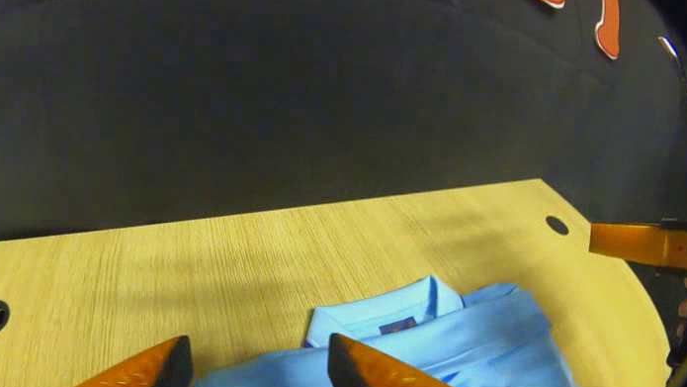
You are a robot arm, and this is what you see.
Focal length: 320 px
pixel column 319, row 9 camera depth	22 centimeters
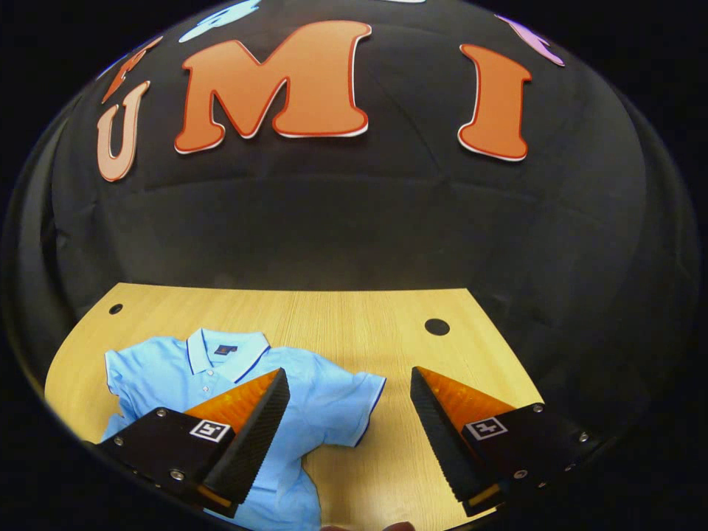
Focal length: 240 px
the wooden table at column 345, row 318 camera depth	46 centimeters
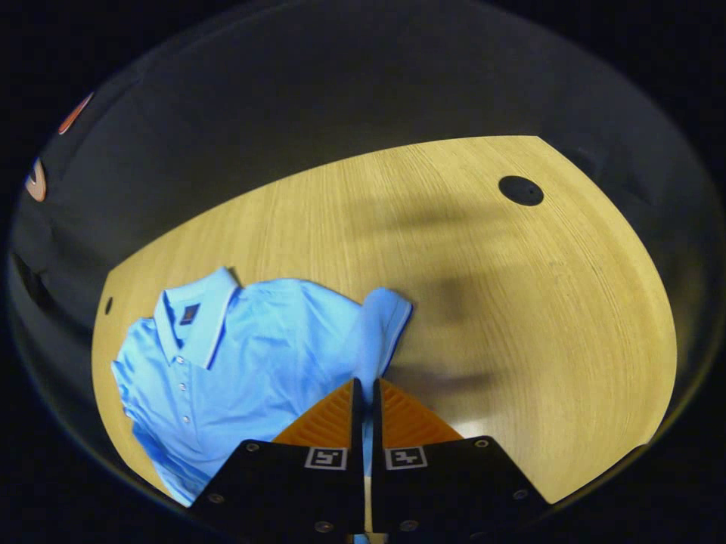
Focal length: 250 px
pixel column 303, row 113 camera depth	21 centimeters
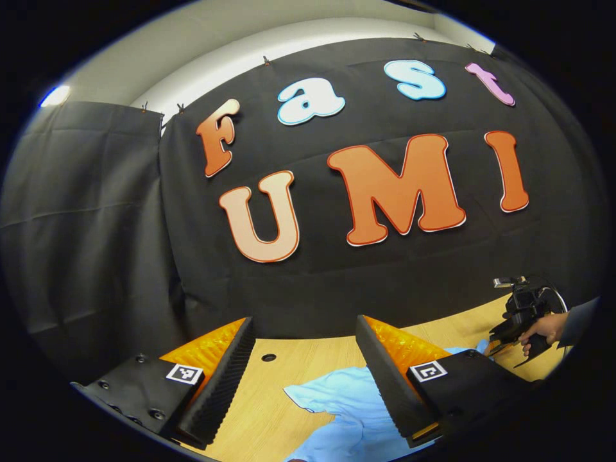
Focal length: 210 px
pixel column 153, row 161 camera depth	82 centimeters
